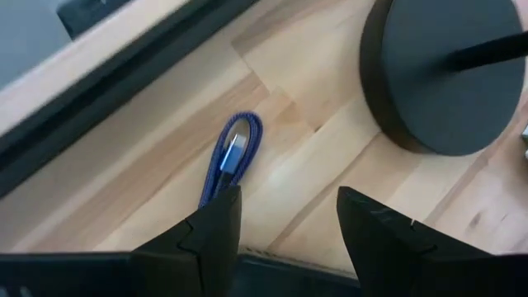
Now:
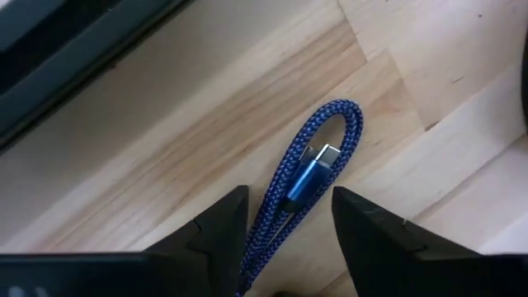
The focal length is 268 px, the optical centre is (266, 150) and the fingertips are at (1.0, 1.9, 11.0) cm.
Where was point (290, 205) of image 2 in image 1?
[222, 174]
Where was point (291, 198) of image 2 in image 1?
[223, 170]
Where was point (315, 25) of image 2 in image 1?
[236, 75]
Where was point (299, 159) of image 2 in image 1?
[224, 147]
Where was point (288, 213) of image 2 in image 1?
[223, 181]
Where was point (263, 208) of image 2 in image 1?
[207, 180]
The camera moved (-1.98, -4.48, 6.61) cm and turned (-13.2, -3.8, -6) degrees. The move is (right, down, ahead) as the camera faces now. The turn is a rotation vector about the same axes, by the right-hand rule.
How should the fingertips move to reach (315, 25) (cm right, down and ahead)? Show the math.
In image 1: (236, 75)
Lens distortion: small
Corrected for the turn = (236, 75) rotated by (13.2, 3.8, 6) degrees = (264, 1)
Shift in x = 264 - 315 = -51 px
Pixels from centre = 264 - 266 = -2 px
Depth = (focal length · move right - pixels from centre · move ahead) / shift = (268 · (-1.98) - (-2) · 6.61) / (-51) = (-530.64 - (-13.22)) / (-51) = -517.42 / (-51) = 10.1 cm
Right of the camera = (x - centre x) · depth / focal length = (315 - 266) · 10.1 / 268 = 1.8 cm
Down from the camera = (y - centre y) · depth / focal length = (25 - 150) · 10.1 / 268 = -4.7 cm
Offset = (right, down, depth) - fingertips = (1.8, -4.7, 10.1) - (1.0, 1.9, 11.0) = (0.8, -6.6, -0.9) cm
Would closing now pinch that exact spot? no
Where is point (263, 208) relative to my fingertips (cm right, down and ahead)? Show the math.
In image 1: (207, 180)
Lens distortion: small
Corrected for the turn = (207, 180) rotated by (13.2, 3.8, 6) degrees = (226, 113)
Shift in y = 113 - 208 = -95 px
Pixels from centre = 113 - 150 = -37 px
Depth = (focal length · move down - pixels from centre · move ahead) / shift = (268 · (-4.48) - (-37) · 6.61) / (-95) = (-1200.64 - (-244.57)) / (-95) = -956.07 / (-95) = 10.1 cm
Right of the camera = (x - centre x) · depth / focal length = (263 - 266) · 10.1 / 268 = -0.1 cm
Down from the camera = (y - centre y) · depth / focal length = (208 - 150) · 10.1 / 268 = 2.2 cm
Offset = (right, down, depth) - fingertips = (-0.1, 2.2, 10.1) - (1.0, 1.9, 11.0) = (-1.1, 0.3, -0.9) cm
Would closing now pinch that exact spot? yes
